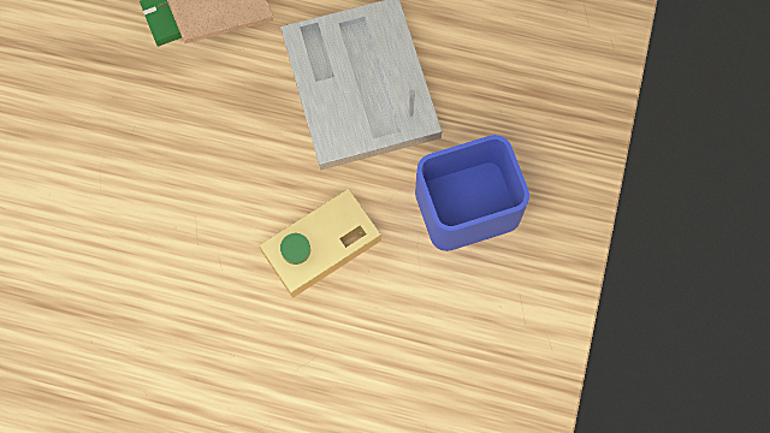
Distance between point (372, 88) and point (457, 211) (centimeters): 16 centimeters
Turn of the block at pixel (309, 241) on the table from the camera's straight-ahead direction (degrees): 56°
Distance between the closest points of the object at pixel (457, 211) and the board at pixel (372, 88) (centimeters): 4 centimeters
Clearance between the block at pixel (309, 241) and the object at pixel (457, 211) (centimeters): 5 centimeters
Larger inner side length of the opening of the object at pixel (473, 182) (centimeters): 9 centimeters
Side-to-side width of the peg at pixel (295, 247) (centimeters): 3 centimeters
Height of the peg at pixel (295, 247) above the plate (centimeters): 1 centimeter
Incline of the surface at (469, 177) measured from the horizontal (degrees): 0°
